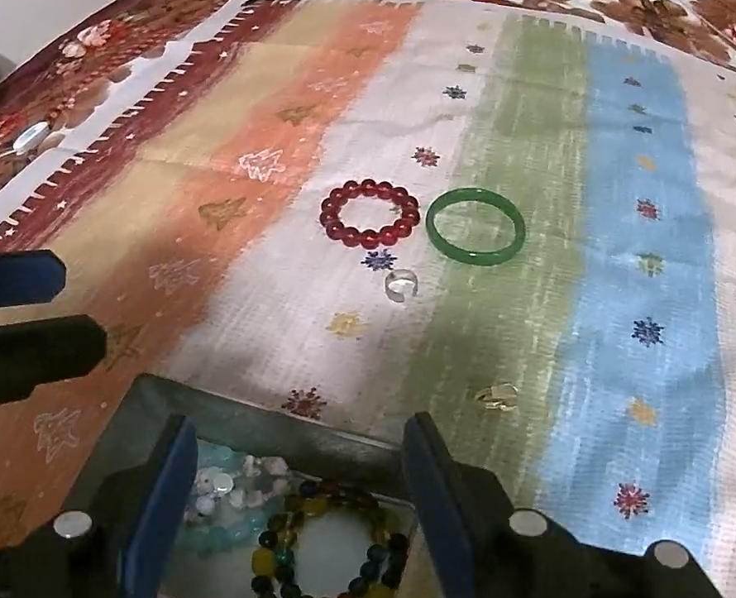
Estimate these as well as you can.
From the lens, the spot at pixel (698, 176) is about 386 mm away.
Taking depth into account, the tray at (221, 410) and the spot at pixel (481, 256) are 204 mm apart.
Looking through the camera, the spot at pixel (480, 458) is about 254 mm away.
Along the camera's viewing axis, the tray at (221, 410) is 222 mm out.
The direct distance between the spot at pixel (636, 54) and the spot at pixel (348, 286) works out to 511 mm.
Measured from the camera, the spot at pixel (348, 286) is 331 mm away.
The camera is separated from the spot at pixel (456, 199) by 378 mm.
